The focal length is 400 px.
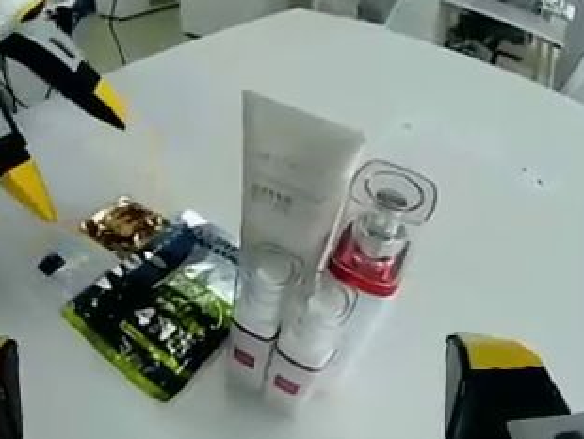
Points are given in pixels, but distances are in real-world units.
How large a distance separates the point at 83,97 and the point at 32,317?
181 millimetres

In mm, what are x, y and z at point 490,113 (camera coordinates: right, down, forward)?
(381, -183, 668)

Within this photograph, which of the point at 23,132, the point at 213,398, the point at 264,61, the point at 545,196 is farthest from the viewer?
the point at 264,61

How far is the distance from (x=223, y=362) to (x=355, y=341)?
105 mm

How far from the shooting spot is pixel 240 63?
2.258 feet

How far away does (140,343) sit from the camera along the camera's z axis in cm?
26.6

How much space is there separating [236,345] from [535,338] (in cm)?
27.8

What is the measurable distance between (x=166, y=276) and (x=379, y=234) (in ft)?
0.666

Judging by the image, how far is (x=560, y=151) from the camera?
606mm

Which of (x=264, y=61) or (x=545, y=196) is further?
(x=264, y=61)

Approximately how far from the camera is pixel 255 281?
7.32 inches

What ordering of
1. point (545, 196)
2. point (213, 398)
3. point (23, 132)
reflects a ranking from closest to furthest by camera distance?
point (213, 398) < point (23, 132) < point (545, 196)

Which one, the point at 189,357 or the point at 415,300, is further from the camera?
the point at 415,300

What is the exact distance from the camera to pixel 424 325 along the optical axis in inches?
12.48

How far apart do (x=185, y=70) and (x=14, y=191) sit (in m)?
0.494

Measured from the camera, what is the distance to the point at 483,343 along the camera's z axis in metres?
0.101

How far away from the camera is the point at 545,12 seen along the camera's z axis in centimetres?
285.4

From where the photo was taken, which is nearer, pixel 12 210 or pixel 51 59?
pixel 51 59

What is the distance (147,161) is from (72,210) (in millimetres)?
111

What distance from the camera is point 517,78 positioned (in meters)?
0.895

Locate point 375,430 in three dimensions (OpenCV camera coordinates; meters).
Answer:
(0.062, 0.146, 0.245)

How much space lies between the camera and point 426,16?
2035 mm

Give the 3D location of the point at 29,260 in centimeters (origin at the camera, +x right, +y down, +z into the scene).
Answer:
(-23.0, 4.4, 29.9)
